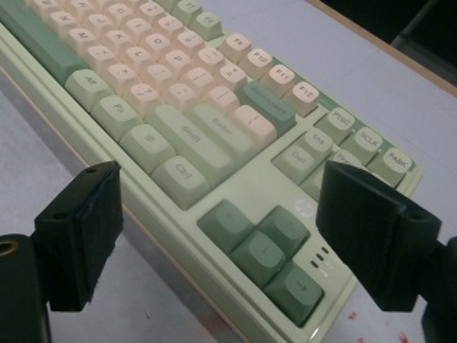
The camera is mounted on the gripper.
In reality, the Ctrl key at pixel [182, 182] is 0.02 meters wide.
Along the camera's viewing axis, the Ctrl key at pixel [182, 182] is 0.14 meters out.
